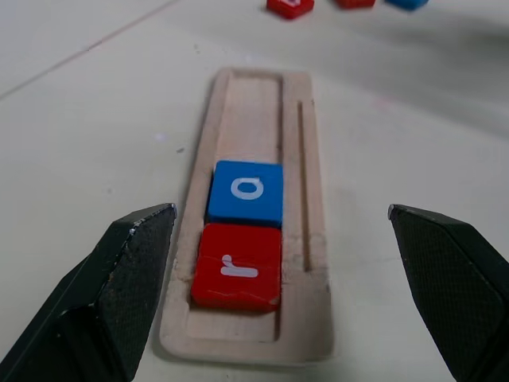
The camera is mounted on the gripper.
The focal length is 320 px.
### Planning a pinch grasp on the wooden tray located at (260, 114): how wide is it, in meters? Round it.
approx. 0.06 meters

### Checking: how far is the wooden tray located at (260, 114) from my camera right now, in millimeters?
approx. 186 millimeters

